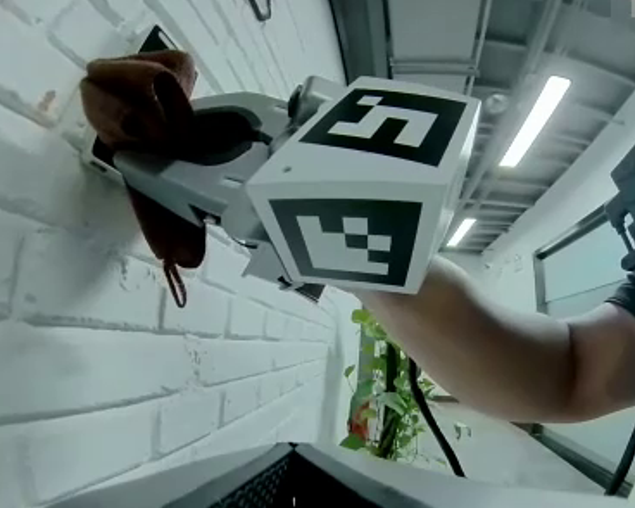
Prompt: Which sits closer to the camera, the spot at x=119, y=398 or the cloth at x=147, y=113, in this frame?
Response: The cloth at x=147, y=113.

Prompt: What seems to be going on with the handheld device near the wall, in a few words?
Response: Handling a cloth by the wall

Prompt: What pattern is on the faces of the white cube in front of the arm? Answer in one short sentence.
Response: The cube's faces carry black-and-white square marker patterns.

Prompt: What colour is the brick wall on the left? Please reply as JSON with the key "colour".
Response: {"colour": "white"}

